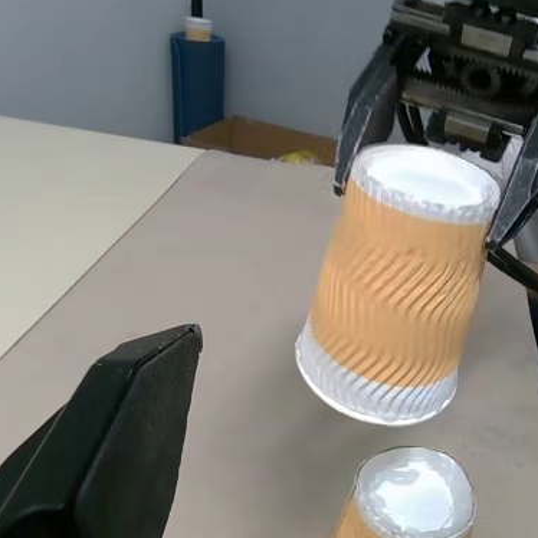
Operator: After spinning the image a full circle, would the standing cup seen at (397, 531) lie right or left of centre?
Robot: right
Operator: Looking from the bottom of the picture upward, is the held cup seen at (394, 284) seen earlier than the standing cup seen at (397, 531)?
Robot: no
Operator: If the robot turned its wrist camera as little as possible so that the standing cup seen at (397, 531) ended up dead centre, would it turn right or left?
Robot: right
